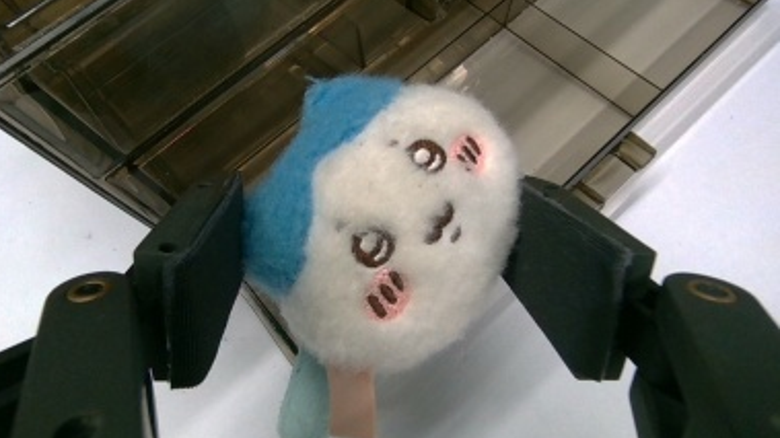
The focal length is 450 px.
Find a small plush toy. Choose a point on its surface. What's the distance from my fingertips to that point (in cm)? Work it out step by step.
Where the fingertips would meet: at (381, 231), depth ≈ 11.4 cm
Small plush toy: at (383, 200), depth ≈ 7.5 cm
Forward = object depth - fingertip depth = 7.5 - 11.4 = -3.9 cm
Right of the fingertips ≈ -0.3 cm
Down from the fingertips ≈ -0.8 cm
Straight-line distance = sqrt(forward^2 + right^2 + down^2) = sqrt((-3.9)^2 + (-0.3)^2 + (-0.8)^2) = 4.0 cm
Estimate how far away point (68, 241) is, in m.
0.18
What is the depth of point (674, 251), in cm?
14.7
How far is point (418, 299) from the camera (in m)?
0.08
